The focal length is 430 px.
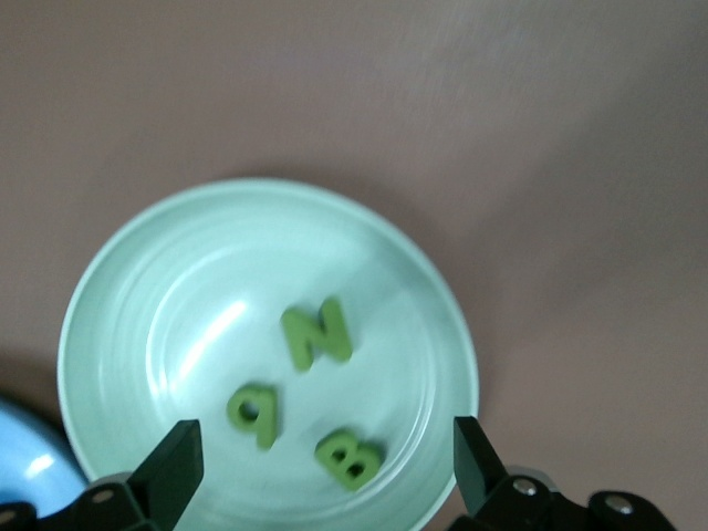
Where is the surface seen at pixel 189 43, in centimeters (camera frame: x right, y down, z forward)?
(-8.2, -11.0, 20.8)

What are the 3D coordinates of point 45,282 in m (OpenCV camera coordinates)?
(-0.167, 0.008, 0.227)

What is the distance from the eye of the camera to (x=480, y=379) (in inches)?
8.90

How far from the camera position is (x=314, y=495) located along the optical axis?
0.234 metres

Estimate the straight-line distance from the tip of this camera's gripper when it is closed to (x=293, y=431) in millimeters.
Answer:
76

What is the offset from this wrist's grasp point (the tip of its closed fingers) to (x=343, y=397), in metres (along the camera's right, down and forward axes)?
(0.004, 0.009, 0.062)

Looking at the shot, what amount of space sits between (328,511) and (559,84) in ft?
0.822

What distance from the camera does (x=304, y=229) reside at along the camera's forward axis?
21.2cm

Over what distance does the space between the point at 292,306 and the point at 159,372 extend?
0.080 metres

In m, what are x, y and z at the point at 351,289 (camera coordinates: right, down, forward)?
(-0.003, 0.011, 0.218)

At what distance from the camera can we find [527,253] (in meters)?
0.216

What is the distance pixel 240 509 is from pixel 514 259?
0.653ft

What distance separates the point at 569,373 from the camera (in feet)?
0.723

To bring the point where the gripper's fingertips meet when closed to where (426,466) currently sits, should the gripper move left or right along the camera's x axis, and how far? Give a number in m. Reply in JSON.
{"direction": "right", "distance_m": 0.047}

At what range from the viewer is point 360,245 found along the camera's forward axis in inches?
8.41

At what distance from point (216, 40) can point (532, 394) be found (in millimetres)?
240

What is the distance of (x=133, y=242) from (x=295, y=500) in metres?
0.162

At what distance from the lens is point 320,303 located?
0.219 meters

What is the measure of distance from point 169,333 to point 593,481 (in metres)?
0.243

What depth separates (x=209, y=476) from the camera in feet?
0.762

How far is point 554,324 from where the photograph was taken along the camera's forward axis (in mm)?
219

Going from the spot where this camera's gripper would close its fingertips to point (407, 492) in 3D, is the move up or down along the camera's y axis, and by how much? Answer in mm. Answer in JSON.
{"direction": "down", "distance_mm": 58}
